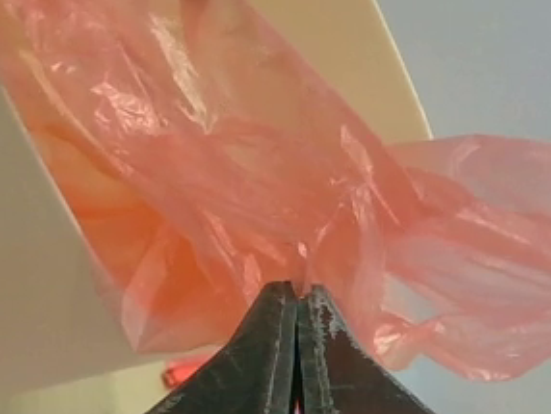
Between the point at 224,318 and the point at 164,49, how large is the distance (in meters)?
0.07

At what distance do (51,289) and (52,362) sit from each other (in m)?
0.04

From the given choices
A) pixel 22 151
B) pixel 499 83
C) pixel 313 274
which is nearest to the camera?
pixel 313 274

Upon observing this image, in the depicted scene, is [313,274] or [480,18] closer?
[313,274]

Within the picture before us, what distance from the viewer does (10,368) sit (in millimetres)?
268

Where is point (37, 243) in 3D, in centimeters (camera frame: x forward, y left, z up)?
(21.1, 6.6, -1.0)

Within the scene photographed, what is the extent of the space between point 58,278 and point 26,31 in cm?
6.8

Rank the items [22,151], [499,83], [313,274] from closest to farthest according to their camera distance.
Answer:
[313,274]
[22,151]
[499,83]

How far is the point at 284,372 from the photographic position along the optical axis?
0.10 metres

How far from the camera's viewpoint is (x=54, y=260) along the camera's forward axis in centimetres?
21.0

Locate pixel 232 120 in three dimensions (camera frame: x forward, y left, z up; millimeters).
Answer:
(181, 10, 21)

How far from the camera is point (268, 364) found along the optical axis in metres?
0.10

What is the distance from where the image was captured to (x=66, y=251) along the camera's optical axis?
205 millimetres

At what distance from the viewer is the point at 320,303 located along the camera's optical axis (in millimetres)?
130

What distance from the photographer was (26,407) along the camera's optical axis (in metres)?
0.45

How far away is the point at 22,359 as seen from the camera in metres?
0.26

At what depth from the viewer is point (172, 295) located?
0.18 m

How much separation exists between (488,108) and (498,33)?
6.7cm

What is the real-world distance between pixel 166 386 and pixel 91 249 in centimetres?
34.5

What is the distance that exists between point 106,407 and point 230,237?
14.05 inches

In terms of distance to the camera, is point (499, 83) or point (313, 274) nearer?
point (313, 274)

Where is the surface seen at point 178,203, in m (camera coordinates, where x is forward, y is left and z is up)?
(0.171, 0.022, 0.001)
